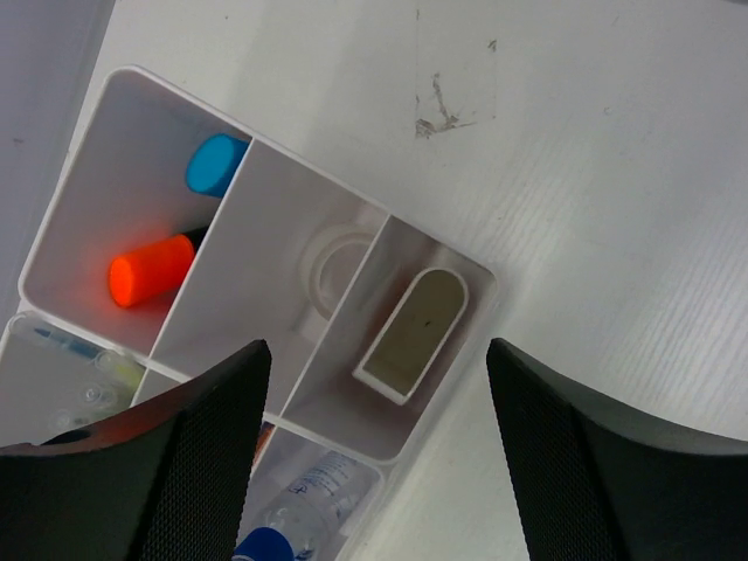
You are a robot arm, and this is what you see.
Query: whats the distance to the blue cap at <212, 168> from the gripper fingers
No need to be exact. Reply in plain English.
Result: 11 centimetres away.
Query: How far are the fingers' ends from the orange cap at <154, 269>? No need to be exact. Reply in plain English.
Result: 11 centimetres.
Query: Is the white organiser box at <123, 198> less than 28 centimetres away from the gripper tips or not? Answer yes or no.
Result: Yes
